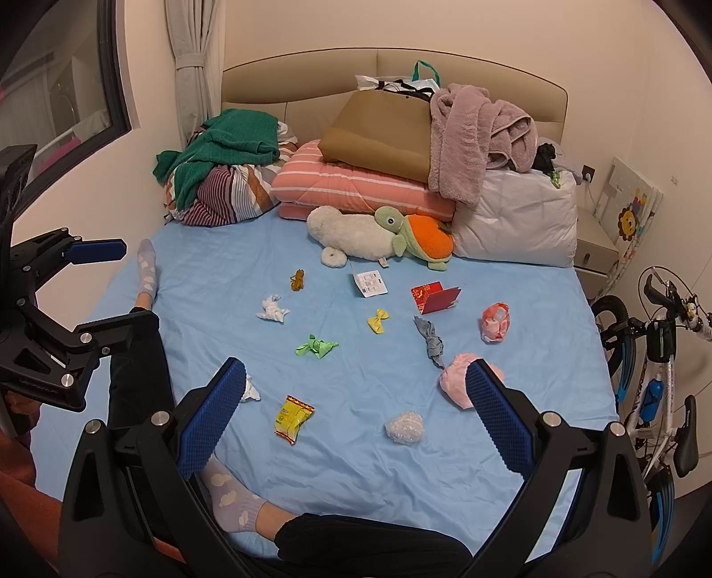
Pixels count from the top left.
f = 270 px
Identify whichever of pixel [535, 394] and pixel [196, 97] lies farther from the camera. Pixel [196, 97]
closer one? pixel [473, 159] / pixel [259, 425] Pixel [259, 425]
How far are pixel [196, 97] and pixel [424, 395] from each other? 145 cm
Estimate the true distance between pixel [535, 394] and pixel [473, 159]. 63 cm
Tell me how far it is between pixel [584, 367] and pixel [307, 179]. 101 cm
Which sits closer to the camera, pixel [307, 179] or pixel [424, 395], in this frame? Pixel [424, 395]
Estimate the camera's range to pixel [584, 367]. 52 cm
